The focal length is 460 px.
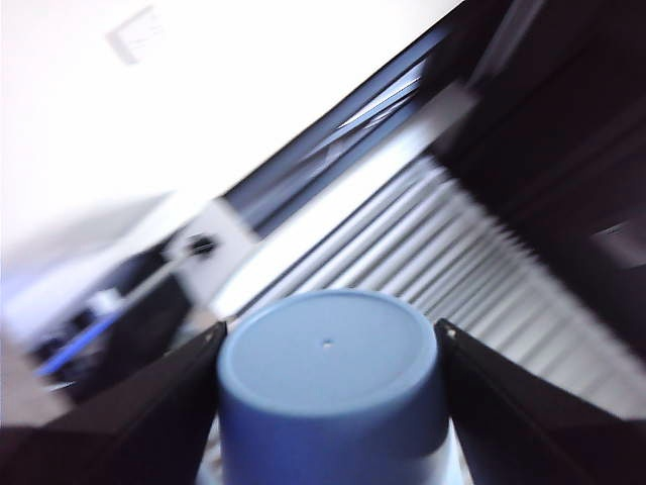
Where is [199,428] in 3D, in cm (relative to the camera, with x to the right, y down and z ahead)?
(-3.1, 4.4, 10.9)

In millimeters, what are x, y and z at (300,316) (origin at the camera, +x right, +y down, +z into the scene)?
(-8, 19, 120)

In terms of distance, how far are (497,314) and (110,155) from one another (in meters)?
2.957

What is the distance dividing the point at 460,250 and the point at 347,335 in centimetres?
333.9

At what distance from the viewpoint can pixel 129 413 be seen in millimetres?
82

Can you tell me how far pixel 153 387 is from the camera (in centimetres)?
9.2

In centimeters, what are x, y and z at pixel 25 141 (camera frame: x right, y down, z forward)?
(-52.1, -17.3, 78.7)

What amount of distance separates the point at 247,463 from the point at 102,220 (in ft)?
3.938

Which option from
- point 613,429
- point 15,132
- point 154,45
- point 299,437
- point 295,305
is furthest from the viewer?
point 154,45

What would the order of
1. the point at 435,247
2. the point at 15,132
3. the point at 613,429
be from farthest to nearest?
the point at 435,247
the point at 15,132
the point at 613,429

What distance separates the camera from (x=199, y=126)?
1.097 m

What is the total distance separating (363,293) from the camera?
0.409 feet

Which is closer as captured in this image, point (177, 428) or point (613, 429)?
point (613, 429)

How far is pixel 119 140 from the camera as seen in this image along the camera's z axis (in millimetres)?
958

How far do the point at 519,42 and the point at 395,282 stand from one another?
1.675 meters

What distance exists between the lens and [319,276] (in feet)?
10.617

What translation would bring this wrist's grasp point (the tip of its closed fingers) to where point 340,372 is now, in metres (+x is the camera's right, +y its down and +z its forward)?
(0.002, 0.002, -0.029)

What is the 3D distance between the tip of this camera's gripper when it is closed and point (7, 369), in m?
0.820

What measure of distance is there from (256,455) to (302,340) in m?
0.027

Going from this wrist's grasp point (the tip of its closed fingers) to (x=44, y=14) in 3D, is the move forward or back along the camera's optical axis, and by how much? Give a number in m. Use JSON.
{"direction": "forward", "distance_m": 0.502}

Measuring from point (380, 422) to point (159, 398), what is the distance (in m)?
0.045

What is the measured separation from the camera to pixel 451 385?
117mm

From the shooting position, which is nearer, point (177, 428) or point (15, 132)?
point (177, 428)

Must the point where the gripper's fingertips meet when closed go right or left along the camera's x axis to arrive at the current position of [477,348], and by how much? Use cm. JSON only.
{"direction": "right", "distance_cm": 3.5}

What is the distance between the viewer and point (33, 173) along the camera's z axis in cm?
85.9

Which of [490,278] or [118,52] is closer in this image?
[118,52]

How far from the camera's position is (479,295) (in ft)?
10.885
